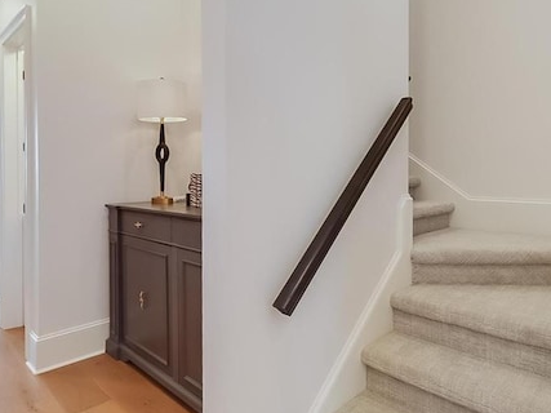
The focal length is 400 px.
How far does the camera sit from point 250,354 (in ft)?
4.21

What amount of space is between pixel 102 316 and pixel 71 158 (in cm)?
106

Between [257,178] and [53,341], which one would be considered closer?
[257,178]

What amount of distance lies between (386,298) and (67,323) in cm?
195

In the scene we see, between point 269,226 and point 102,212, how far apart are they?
5.72 feet

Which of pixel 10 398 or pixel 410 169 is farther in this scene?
pixel 410 169

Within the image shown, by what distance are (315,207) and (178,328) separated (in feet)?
3.52

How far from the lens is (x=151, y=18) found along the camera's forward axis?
2.78 metres

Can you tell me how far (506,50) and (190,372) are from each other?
2.47 m

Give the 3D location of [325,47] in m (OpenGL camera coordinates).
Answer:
(0.18, 0.58, -1.44)

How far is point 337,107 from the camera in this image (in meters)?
1.50

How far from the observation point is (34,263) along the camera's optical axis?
2.45m

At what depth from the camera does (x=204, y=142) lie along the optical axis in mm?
1237

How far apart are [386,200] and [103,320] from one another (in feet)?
6.56

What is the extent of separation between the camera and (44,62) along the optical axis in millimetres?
2308

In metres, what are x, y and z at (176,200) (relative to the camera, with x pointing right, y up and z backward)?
(-0.71, 0.05, -2.82)

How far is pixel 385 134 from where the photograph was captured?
160cm

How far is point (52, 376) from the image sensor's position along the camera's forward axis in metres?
2.33

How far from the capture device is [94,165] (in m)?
2.56

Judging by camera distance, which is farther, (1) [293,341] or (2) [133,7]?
(2) [133,7]

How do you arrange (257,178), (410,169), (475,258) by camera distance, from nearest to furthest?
1. (257,178)
2. (475,258)
3. (410,169)

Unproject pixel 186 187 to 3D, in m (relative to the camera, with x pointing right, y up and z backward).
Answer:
(-0.68, 0.15, -3.01)

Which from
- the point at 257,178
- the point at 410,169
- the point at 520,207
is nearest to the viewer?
the point at 257,178
